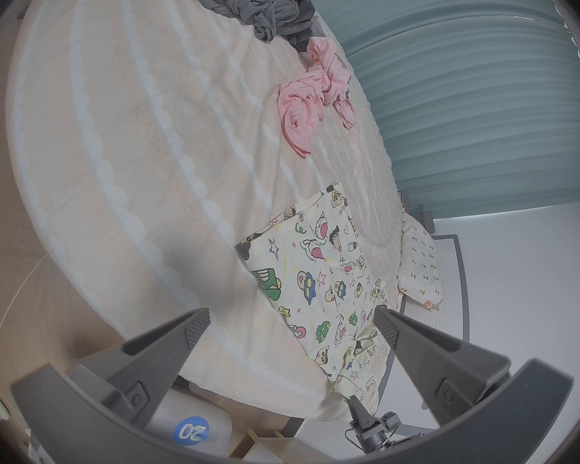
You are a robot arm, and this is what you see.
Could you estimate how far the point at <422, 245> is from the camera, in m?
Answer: 1.076 meters
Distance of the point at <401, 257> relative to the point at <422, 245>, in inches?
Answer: 11.2 inches
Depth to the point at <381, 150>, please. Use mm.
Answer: 949 millimeters
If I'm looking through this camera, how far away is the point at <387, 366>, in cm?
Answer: 75.0 centimeters
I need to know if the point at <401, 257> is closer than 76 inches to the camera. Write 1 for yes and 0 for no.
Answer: 1
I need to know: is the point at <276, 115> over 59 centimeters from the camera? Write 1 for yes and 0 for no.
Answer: 0
